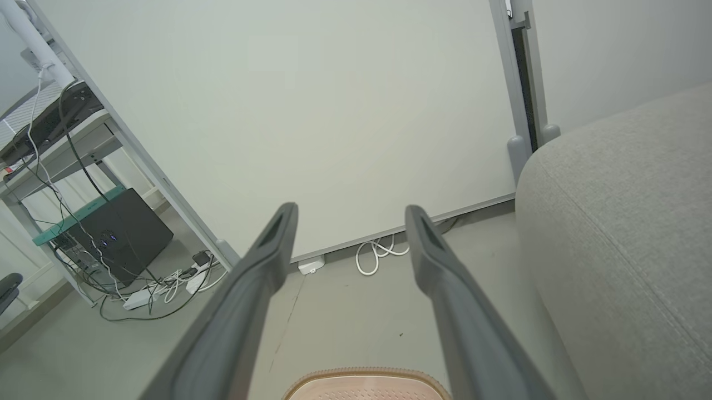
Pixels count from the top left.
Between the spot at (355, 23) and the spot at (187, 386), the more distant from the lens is the spot at (355, 23).
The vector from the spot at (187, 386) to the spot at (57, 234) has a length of 194.5 centimetres.
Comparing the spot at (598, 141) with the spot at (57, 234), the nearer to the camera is the spot at (598, 141).
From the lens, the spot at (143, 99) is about 71.7 centimetres away.
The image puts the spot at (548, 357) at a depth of 47.3 centimetres.
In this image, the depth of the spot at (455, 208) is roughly 79.5 centimetres.
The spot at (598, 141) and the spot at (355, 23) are 49.6 centimetres apart.
